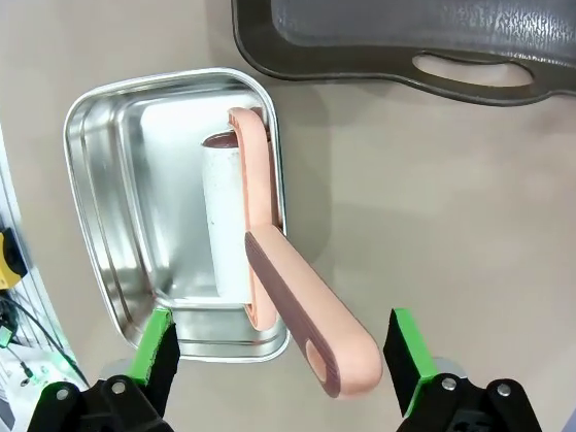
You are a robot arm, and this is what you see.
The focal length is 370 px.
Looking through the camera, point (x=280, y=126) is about 23.5 cm away.
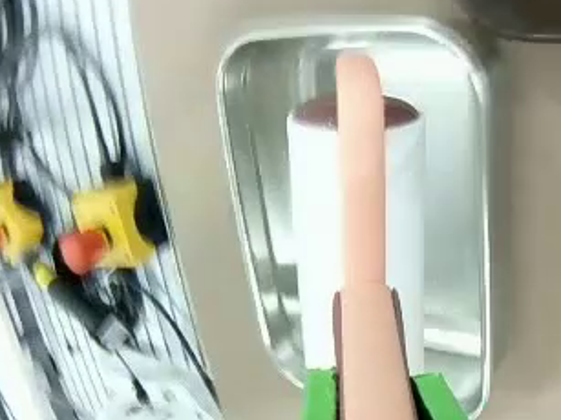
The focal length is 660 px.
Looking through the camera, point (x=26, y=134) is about 79.6 cm away.
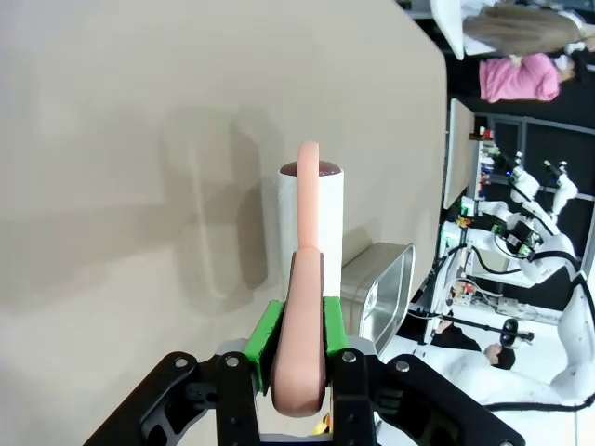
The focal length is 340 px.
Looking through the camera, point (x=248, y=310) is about 26.0 cm away.
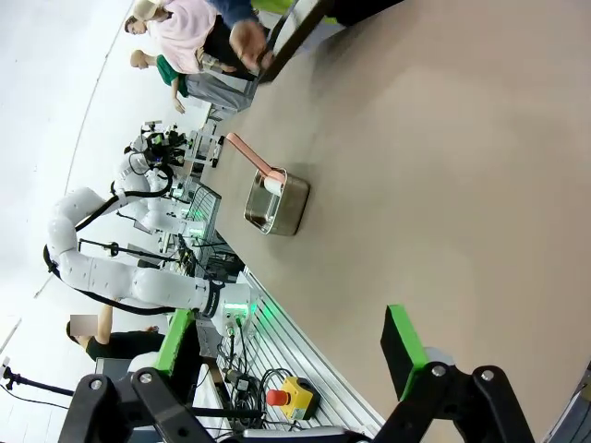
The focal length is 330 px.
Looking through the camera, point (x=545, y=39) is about 23.6 cm away.
